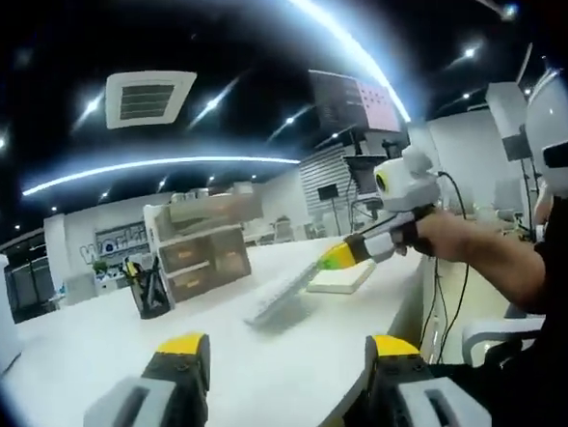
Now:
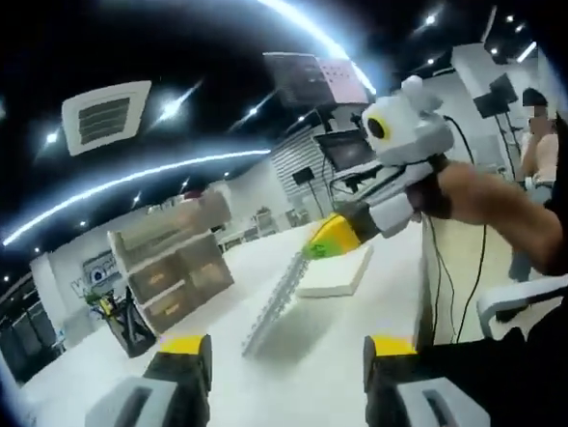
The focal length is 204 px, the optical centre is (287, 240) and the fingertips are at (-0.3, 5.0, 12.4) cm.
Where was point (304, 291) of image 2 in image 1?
[311, 287]
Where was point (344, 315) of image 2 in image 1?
[341, 308]
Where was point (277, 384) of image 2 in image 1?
[276, 353]
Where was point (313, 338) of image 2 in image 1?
[313, 321]
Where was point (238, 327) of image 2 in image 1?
[248, 309]
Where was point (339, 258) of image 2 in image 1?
[340, 271]
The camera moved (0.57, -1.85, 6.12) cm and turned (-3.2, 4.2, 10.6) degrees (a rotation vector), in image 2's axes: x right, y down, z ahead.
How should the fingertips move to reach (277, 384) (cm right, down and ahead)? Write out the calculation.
Same point in image 1: (276, 353)
Lens distortion: too large to triangulate
Estimated depth ~ 14.1 cm
Right of the camera ~ -0.9 cm
Down from the camera ~ 12.1 cm
Offset = (right, down, depth) - fingertips = (-0.9, 12.1, 14.1) - (-0.3, 5.0, 12.4) = (-0.6, 7.1, 1.7) cm
Between the fingers? no
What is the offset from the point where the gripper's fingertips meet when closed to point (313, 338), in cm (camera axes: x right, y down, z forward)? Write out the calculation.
Same point in image 1: (313, 321)
Lens distortion: too large to triangulate
Estimated depth ~ 18.4 cm
Right of the camera ~ 2.6 cm
Down from the camera ~ 9.7 cm
Offset = (right, down, depth) - fingertips = (2.6, 9.7, 18.4) - (-0.3, 5.0, 12.4) = (2.9, 4.7, 6.0) cm
Between the fingers? no
